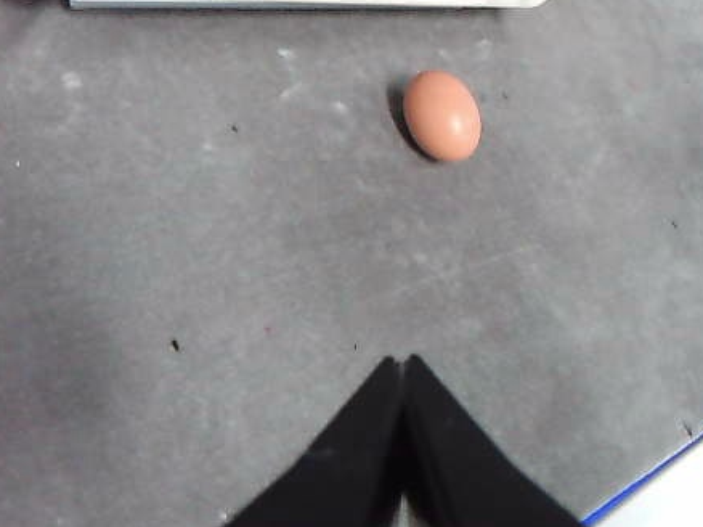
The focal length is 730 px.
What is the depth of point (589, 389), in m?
0.434
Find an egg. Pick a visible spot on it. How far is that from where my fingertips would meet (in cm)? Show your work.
Where the fingertips would meet: pixel (409, 375), depth ≈ 12.3 cm
Egg: pixel (440, 106), depth ≈ 43.8 cm
Ahead = object depth − fingertip depth = 43.8 − 12.3 = 31.5 cm
Right of the fingertips ≈ 2.1 cm
Down from the fingertips ≈ -8.6 cm
Distance = √(ahead² + right² + down²) = √(31.5² + 2.1² + (-8.6)²) = 32.7 cm
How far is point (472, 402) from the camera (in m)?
0.384
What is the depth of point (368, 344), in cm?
36.7
